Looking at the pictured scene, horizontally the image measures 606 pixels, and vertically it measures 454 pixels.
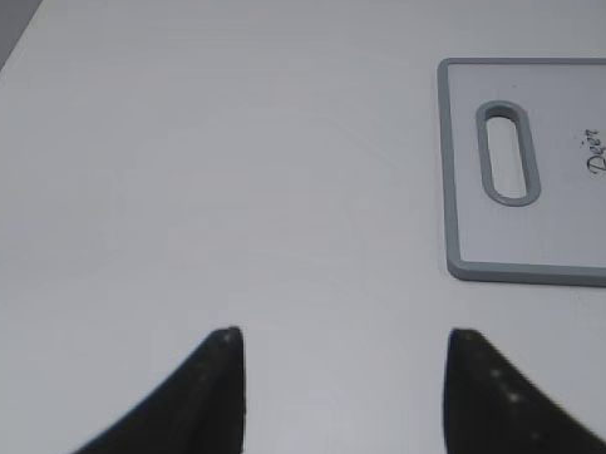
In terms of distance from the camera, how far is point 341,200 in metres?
0.447

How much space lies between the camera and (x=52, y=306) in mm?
413

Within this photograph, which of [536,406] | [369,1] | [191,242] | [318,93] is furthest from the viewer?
[369,1]

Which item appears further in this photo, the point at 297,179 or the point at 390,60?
the point at 390,60

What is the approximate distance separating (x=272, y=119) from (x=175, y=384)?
426 millimetres

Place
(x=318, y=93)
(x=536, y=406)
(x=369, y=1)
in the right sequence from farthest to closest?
1. (x=369, y=1)
2. (x=318, y=93)
3. (x=536, y=406)

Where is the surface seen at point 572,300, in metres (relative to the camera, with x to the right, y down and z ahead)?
(0.168, 0.046, 0.380)

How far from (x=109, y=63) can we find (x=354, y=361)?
37.2cm

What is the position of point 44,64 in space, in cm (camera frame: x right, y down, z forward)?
(-23.8, -15.0, 58.1)

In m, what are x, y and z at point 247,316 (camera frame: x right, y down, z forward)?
(-0.035, 0.057, 0.394)

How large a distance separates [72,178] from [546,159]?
358 millimetres

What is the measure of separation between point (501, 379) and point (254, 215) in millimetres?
353

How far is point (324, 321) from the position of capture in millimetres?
386

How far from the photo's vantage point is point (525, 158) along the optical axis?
44.6cm

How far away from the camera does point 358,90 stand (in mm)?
521

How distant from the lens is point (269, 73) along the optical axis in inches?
21.48

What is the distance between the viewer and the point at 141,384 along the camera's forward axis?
9.5cm

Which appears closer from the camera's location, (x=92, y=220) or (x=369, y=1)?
(x=92, y=220)

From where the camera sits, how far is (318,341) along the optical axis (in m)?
0.378

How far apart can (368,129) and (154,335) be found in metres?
0.227

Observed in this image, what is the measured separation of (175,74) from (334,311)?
0.939ft

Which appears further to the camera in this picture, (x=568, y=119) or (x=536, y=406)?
(x=568, y=119)

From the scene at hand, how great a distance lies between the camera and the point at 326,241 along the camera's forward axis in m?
0.425
